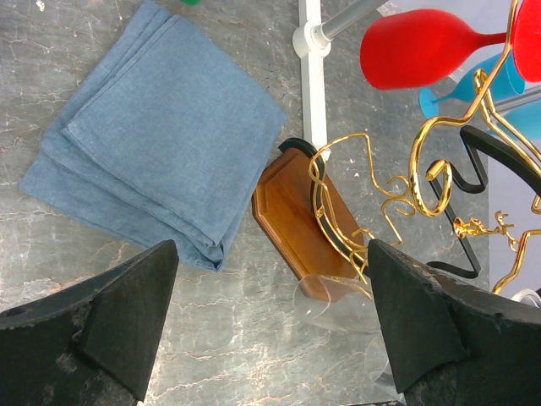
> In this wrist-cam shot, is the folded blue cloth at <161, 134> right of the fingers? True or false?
false
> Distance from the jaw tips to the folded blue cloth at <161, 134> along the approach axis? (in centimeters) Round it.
19 cm
